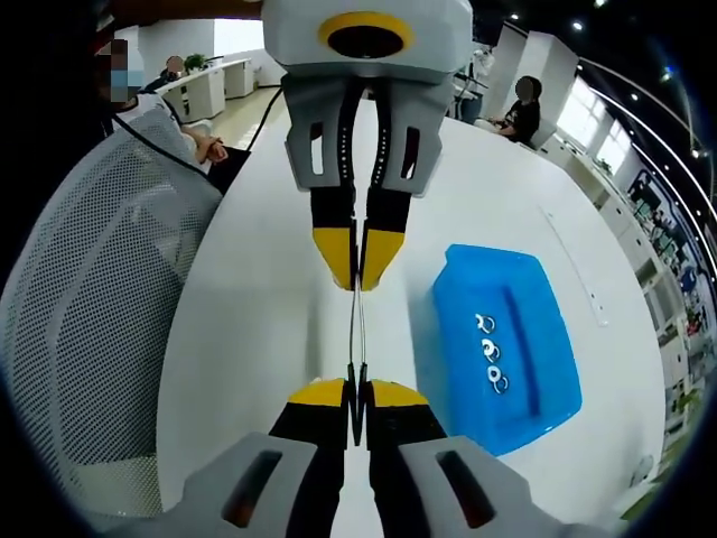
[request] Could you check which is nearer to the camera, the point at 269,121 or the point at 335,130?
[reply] I'd say the point at 335,130.
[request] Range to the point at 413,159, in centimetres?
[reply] 10.7 cm from the camera.
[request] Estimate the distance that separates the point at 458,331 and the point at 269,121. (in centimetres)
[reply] About 290.0 cm.
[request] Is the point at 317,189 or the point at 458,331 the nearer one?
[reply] I'd say the point at 317,189.
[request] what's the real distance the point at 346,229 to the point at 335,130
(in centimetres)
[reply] Around 5.3 cm, point to point.
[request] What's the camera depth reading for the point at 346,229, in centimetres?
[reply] Roughly 12.5 cm from the viewpoint.
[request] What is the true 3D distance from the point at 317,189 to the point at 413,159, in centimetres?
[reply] They're about 5.2 cm apart.
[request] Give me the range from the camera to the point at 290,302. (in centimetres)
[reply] Looks like 19.7 cm.
